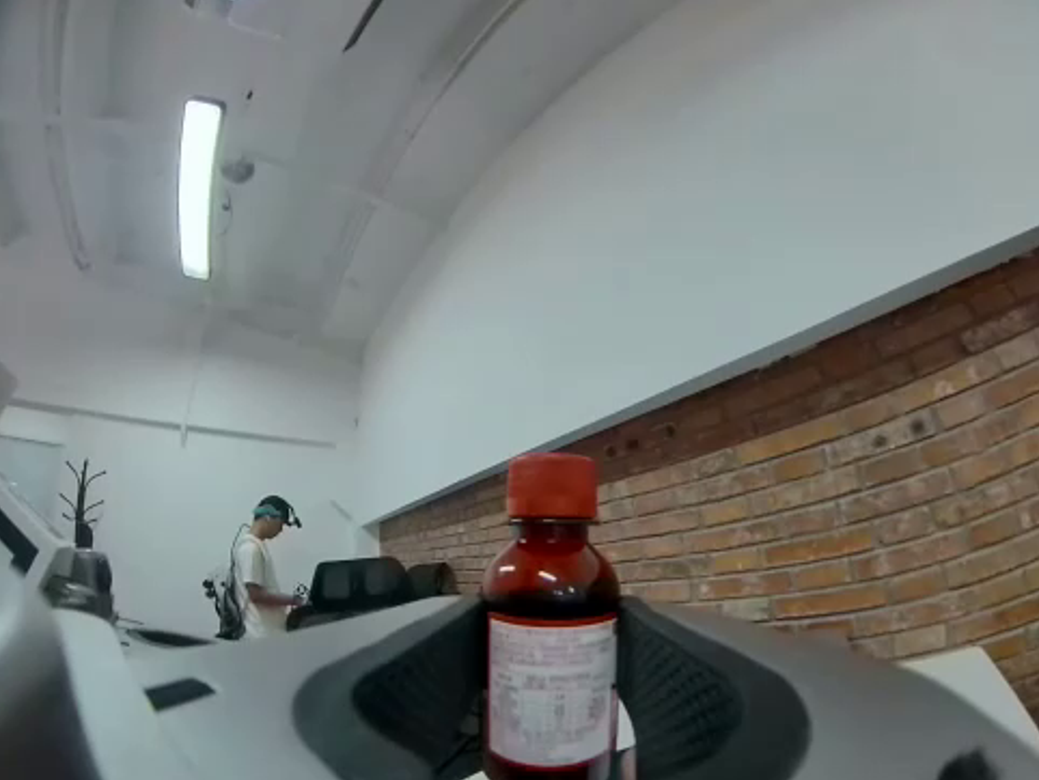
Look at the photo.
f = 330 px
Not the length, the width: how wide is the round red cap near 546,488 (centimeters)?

2.2 centimeters

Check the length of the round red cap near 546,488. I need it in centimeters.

3.0 centimeters

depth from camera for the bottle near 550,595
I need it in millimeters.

97 millimeters

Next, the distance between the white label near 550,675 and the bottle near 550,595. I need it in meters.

0.026 meters

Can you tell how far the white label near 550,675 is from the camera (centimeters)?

8.9 centimeters

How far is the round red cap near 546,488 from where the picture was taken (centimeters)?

10.8 centimeters

